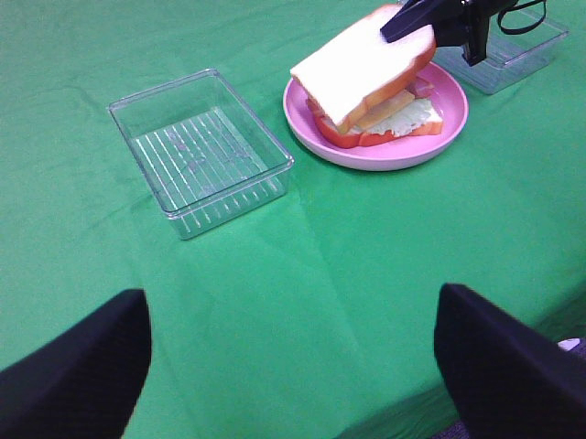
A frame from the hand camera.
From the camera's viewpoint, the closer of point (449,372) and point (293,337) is point (449,372).
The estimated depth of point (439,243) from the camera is 42.9 centimeters.
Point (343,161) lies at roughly 48.1 centimeters from the camera.
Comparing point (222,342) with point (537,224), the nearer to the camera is point (222,342).
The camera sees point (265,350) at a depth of 36.7 centimeters.
